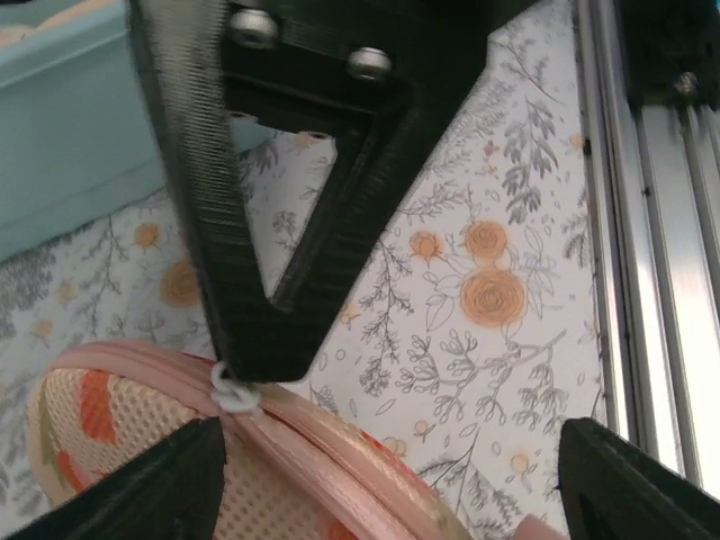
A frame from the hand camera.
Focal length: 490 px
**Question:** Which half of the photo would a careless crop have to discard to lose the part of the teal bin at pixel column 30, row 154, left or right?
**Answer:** left

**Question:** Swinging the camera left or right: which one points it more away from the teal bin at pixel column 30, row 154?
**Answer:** right

